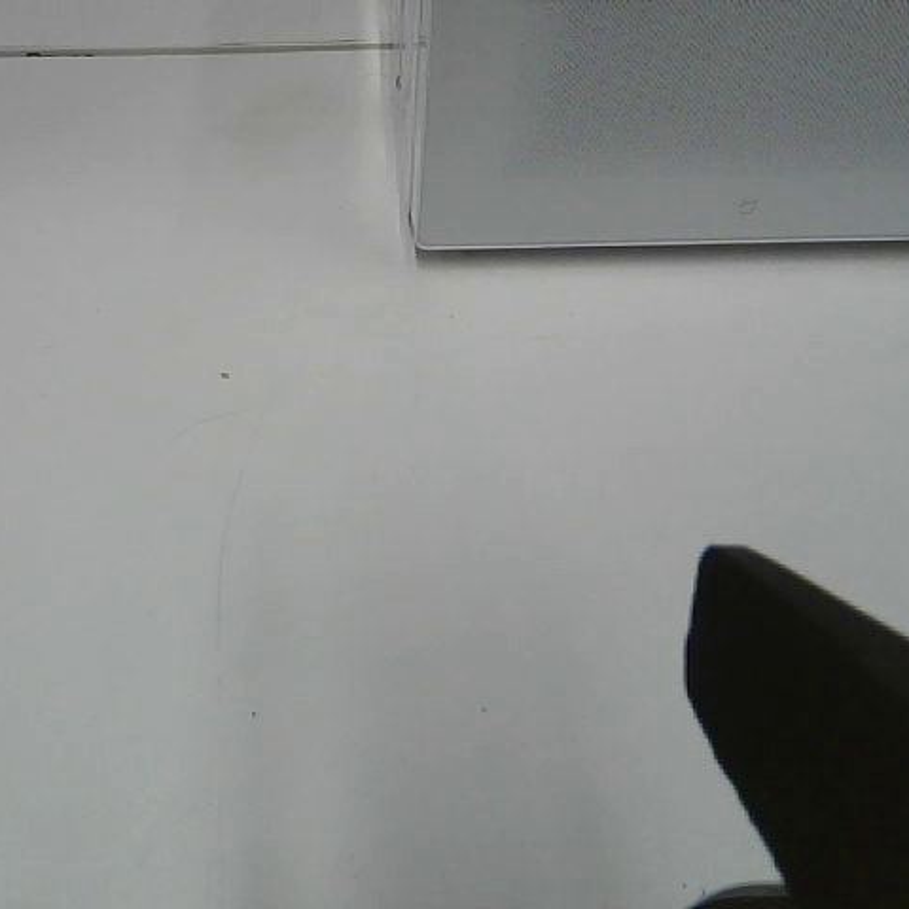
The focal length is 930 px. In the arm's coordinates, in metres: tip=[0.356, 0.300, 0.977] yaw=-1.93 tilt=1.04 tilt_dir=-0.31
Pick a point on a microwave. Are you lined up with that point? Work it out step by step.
Microwave: at (561, 122)
Where the gripper would land if it went straight down: below the image
Gap right in the image ≈ 0.113 m
Gap up in the image ≈ 0.354 m
Image right, in the arm's axes = (cos(yaw), sin(yaw)) = (cos(-1.93), sin(-1.93)) = (-0.352, -0.936)
Image up, in the arm's axes = (-sin(yaw), cos(yaw)) = (0.936, -0.352)
Move = gap right × image right + gap up × image up = 0.113 × (-0.352, -0.936) + 0.354 × (0.936, -0.352) = (0.292, -0.230) m
Goal = tip + move = (0.356, 0.300) + (0.292, -0.230) = (0.648, 0.070) m
Distance to move = √(0.292² + (-0.230)²) = 0.372 m
Lined up (within 0.02 m)? 0.372 ≥ 0.02, so no
